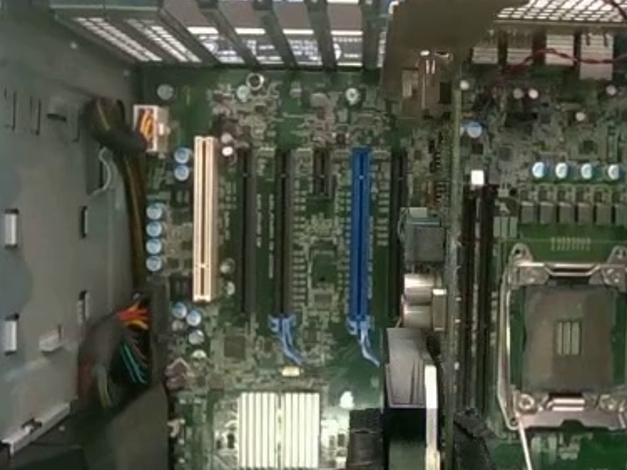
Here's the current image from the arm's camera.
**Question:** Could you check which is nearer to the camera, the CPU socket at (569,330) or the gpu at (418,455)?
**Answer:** the gpu

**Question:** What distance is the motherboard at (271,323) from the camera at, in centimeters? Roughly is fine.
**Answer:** 36 centimeters

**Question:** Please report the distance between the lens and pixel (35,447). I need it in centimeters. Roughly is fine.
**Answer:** 25 centimeters

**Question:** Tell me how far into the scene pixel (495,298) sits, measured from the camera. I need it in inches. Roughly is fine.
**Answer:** 14 inches

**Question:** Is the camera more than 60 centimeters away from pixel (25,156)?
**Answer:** no

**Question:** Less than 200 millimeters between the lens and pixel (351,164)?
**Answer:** no

